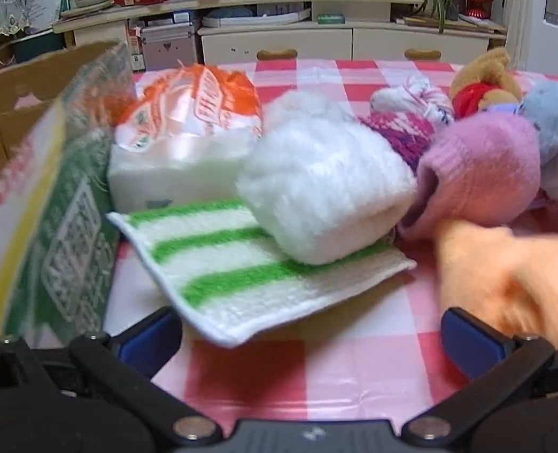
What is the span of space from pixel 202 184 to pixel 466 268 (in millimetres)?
140

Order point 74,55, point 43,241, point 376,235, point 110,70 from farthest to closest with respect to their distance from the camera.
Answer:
1. point 74,55
2. point 110,70
3. point 376,235
4. point 43,241

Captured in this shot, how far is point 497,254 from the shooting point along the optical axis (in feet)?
0.484

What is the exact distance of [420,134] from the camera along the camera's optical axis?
21.3cm

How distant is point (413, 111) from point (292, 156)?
0.167m

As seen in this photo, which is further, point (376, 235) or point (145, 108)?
point (145, 108)

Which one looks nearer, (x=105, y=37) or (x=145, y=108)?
(x=145, y=108)

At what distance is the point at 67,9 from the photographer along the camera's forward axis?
1314 millimetres

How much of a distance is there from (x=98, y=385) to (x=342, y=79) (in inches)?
16.42

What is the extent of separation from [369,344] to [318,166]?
0.087 m

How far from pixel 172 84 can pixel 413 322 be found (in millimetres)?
196

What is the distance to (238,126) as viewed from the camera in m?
0.226

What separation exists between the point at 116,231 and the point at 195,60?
123.7 cm

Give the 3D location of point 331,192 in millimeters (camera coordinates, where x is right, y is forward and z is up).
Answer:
(18, 140, 12)

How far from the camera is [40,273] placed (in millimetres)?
127

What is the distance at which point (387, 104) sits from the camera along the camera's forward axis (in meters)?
0.277

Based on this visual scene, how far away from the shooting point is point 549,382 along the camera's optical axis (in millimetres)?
76

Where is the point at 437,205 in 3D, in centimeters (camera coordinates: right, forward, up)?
(7.2, 17.2, 0.9)

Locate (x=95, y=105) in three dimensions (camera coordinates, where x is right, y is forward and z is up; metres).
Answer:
(-0.100, 0.193, 0.064)

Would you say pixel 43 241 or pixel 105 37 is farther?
pixel 105 37

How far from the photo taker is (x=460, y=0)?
1.294 m

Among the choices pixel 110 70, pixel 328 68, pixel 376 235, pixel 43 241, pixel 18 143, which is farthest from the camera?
pixel 328 68

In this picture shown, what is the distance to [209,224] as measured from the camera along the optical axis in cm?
16.4
